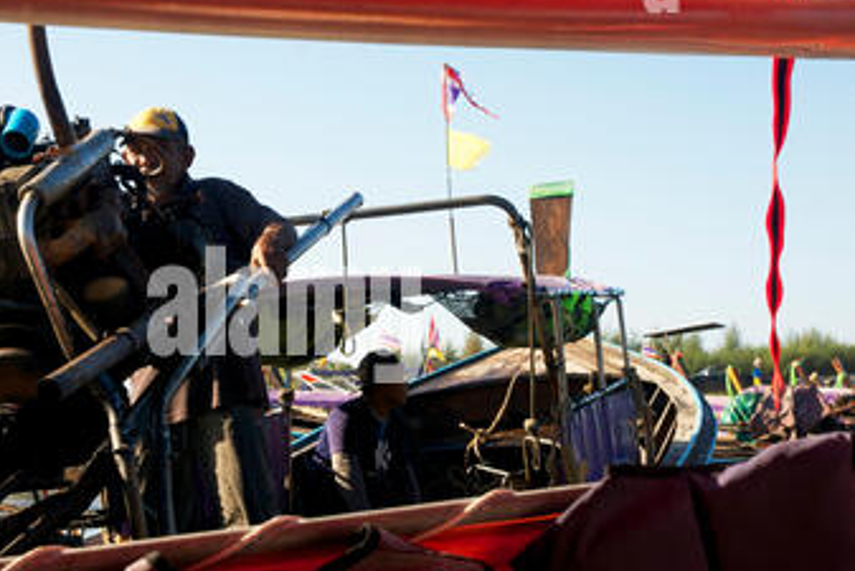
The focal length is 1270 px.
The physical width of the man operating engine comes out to 54 centimetres.
